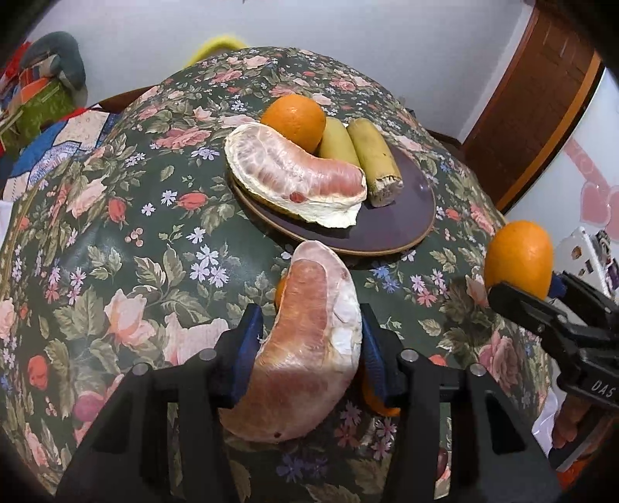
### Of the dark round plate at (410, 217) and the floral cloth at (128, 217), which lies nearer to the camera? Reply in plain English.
Checking the dark round plate at (410, 217) against the floral cloth at (128, 217), the one with less depth is the floral cloth.

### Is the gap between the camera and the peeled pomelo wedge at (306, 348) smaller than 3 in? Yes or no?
No

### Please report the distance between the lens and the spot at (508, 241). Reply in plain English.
The spot at (508, 241) appears at a camera distance of 10 cm.

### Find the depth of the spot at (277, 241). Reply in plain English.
The estimated depth of the spot at (277, 241) from the camera is 16 cm.

